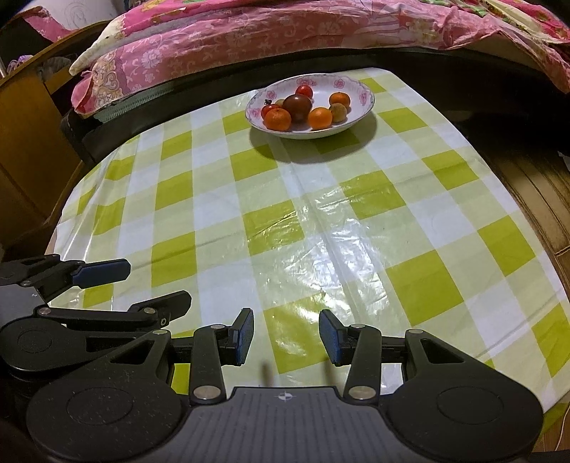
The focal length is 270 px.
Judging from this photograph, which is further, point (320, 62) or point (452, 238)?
point (320, 62)

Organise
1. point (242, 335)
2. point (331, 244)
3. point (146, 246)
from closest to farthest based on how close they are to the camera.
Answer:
point (242, 335) < point (331, 244) < point (146, 246)

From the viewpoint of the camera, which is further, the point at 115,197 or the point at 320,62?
the point at 320,62

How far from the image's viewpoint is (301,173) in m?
0.297

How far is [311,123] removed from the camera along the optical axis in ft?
1.018

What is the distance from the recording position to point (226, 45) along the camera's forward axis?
0.350 m

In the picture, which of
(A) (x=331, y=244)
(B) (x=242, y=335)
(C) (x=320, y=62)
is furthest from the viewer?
(C) (x=320, y=62)

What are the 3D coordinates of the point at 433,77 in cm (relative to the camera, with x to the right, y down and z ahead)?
(32.0, -37.8, 41.9)

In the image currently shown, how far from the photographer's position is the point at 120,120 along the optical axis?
0.407m

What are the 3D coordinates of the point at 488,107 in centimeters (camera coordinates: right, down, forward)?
(54.2, -38.5, 47.5)

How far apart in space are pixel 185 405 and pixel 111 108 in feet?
1.936

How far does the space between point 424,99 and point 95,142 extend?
63.8 cm

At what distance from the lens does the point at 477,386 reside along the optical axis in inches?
1.90

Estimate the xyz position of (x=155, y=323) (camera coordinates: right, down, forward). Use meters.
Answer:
(-0.068, 0.037, 0.120)

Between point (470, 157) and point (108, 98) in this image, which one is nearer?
point (470, 157)

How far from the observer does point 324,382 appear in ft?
0.590

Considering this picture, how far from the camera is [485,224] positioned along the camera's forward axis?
0.708ft

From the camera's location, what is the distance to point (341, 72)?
1.330 feet

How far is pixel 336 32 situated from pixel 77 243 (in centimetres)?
54.3

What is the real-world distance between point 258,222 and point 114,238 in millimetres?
200

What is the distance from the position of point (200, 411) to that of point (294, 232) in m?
0.216

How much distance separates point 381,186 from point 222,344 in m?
0.238

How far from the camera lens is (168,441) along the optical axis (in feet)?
0.124
